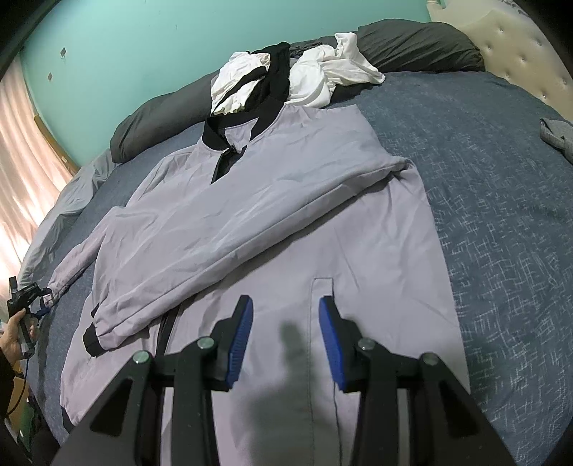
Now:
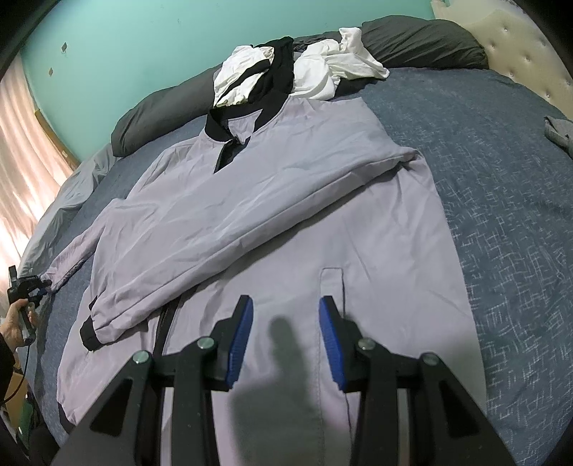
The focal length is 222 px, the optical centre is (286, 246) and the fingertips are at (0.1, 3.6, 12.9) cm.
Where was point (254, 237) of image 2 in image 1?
[249, 249]
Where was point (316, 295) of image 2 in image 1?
[308, 303]
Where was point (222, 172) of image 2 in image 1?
[219, 182]
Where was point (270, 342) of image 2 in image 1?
[265, 348]
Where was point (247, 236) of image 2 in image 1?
[242, 248]
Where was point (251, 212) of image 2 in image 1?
[247, 224]
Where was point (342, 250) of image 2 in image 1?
[333, 260]
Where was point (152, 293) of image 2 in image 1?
[153, 302]
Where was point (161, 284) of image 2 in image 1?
[162, 293]
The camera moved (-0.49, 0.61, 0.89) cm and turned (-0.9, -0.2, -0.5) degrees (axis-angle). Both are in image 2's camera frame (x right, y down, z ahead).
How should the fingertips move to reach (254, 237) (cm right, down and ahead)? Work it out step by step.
In image 1: (249, 249)
Lens distortion: small
With the camera's turn undone = (249, 249) rotated by (0.9, 0.2, 0.5) degrees = (250, 245)
Shift in y = 245 − 237 = 8 px, too small to triangulate
Estimated depth ≈ 18.0 cm
Right of the camera = (x − centre x) × depth ÷ focal length = (254 − 286) × 18.0 ÷ 222 = -2.6 cm
Down from the camera = (y − centre y) × depth ÷ focal length = (237 − 246) × 18.0 ÷ 222 = -0.7 cm
Offset = (right, down, depth) − fingertips = (-2.6, -0.7, 18.0) − (0.1, 3.6, 12.9) = (-2.7, -4.3, 5.1) cm
Between the fingers? no
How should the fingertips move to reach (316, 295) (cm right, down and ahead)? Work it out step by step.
In image 1: (308, 303)
Lens distortion: small
With the camera's turn undone = (308, 303) rotated by (0.9, 0.2, 0.5) degrees = (308, 300)
Shift in x = 308 − 316 = -8 px, too small to triangulate
Estimated depth ≈ 15.2 cm
Right of the camera ≈ 2.2 cm
Down from the camera ≈ 3.4 cm
Offset = (right, down, depth) − fingertips = (2.2, 3.4, 15.2) − (0.1, 3.6, 12.9) = (2.1, -0.2, 2.3) cm
Between the fingers? no
